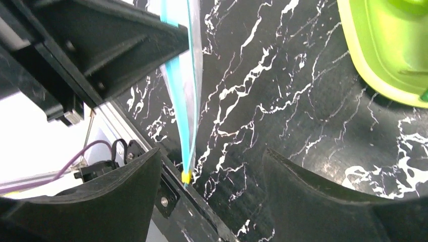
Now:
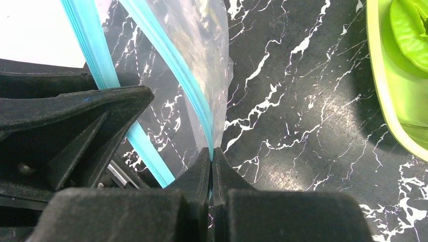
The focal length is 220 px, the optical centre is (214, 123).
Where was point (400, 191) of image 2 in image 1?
[400, 150]
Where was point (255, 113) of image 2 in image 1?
[250, 78]
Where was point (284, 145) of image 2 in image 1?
[277, 108]
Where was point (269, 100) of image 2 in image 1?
[262, 64]
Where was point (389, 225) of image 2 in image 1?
[387, 188]
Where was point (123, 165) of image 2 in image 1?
[146, 137]
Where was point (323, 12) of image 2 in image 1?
out of view
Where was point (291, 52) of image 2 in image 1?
[282, 12]
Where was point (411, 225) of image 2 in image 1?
[412, 188]
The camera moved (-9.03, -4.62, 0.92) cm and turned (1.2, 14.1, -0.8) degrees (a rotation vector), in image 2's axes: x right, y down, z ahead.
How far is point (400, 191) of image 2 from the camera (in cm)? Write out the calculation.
Match in image 1: (400, 150)
Lens distortion: small
With the camera's turn undone = (400, 150) rotated by (-1.2, -14.1, 0.8) degrees = (322, 152)
Parallax in x = 322 − 400 = -78 px
Pixels from centre = 322 − 214 = 108 px
Depth = (focal length × move right − pixels from centre × move ahead) ÷ parallax = (220 × (-9.03) − 108 × 0.92) ÷ (-78) = (-1986.6 − 99.36) ÷ (-78) = -2085.96 ÷ (-78) = 26.7 cm
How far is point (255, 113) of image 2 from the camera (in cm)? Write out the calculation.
Match in image 1: (250, 78)
Lens distortion: small
With the camera's turn undone = (250, 78) rotated by (-1.2, -14.1, 0.8) degrees = (196, 83)
Parallax in x = 196 − 255 = -59 px
Pixels from centre = 196 − 214 = -18 px
Depth = (focal length × move right − pixels from centre × move ahead) ÷ parallax = (220 × (-9.03) − (-18) × 0.92) ÷ (-59) = (-1986.6 − (-16.56)) ÷ (-59) = -1970.04 ÷ (-59) = 33.4 cm
